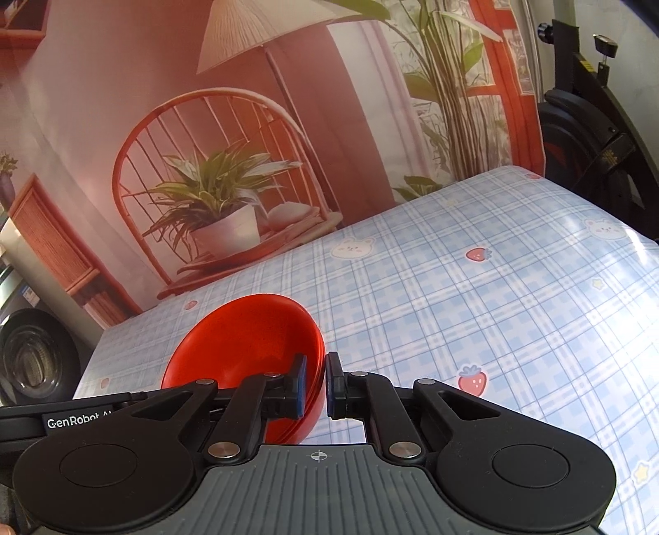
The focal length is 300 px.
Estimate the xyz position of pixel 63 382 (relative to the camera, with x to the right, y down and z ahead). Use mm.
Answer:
(-1168, 440, 1021)

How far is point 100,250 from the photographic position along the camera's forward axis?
58.9 centimetres

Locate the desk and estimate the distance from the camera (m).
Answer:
[474, 288], 0.294 m

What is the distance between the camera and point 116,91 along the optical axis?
15.22 inches

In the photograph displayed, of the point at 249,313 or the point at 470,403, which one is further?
the point at 249,313

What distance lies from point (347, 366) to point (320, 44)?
48.7cm

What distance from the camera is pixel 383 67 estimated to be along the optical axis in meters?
0.42

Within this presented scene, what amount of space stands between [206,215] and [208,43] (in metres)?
0.34

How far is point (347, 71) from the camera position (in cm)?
42.7

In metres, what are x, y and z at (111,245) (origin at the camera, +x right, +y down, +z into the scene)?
(-0.467, -0.097, 0.588)

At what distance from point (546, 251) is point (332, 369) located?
1.025 ft

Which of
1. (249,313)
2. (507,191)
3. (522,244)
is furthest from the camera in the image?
(507,191)

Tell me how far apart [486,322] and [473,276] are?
2.56 inches

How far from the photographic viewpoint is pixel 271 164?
20.80 inches

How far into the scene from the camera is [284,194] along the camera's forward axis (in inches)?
22.56

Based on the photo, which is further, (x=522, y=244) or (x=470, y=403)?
(x=522, y=244)

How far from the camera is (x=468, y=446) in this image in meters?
0.05

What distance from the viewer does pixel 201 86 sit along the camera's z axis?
41.5 centimetres
